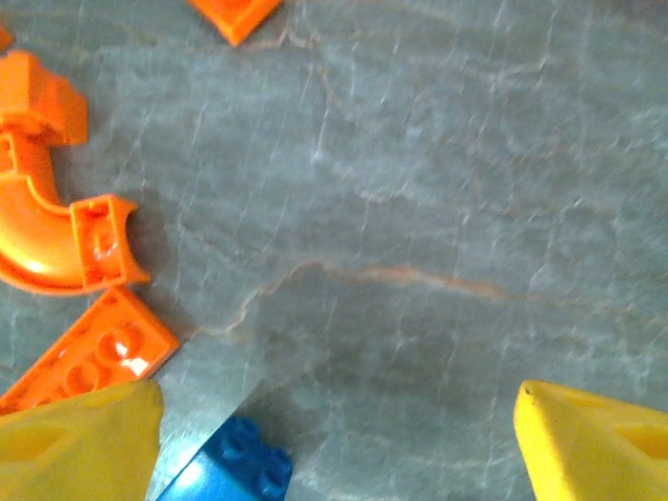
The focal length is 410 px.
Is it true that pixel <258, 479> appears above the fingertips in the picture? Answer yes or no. No.
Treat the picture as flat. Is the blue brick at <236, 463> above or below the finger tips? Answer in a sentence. The blue brick at <236, 463> appears below the finger tips in the picture.
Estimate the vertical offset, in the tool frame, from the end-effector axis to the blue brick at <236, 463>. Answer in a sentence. It's 44 mm down.
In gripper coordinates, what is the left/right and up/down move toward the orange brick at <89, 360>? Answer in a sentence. In the tool frame, pointing the fingers straight at the orange brick at <89, 360> calls for a shift of 90 mm to the left and 28 mm down.
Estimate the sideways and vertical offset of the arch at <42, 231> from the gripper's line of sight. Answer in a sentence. The move is 111 mm to the left and 12 mm up.
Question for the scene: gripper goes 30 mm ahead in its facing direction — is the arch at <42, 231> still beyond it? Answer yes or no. Yes.
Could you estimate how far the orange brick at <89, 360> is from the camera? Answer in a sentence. I'd estimate 145 mm.
